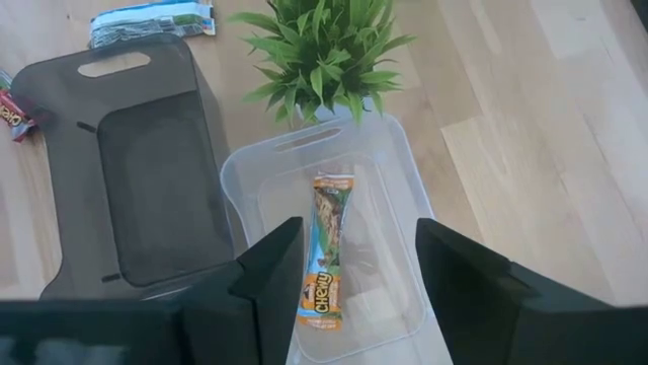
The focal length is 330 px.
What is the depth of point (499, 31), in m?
0.338
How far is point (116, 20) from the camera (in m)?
0.320
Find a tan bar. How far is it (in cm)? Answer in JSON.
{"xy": [326, 252], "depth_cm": 27.2}
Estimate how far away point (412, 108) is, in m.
0.323
